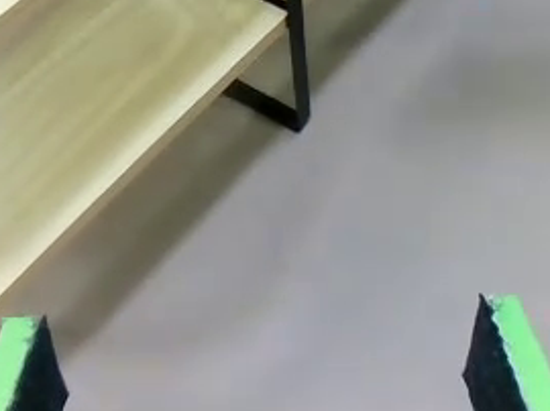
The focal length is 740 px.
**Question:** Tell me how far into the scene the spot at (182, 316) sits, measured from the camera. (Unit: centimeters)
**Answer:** The spot at (182, 316) sits about 63.4 cm away.

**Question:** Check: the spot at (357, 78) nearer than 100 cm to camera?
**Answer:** Yes

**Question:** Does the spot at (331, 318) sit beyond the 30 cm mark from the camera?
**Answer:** Yes

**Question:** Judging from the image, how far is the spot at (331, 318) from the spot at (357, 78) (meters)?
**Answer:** About 0.272 m apart.

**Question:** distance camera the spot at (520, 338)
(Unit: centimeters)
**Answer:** Its depth is about 12.3 cm.

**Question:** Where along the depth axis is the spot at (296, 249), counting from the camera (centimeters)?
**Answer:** Roughly 66.4 cm from the viewpoint.

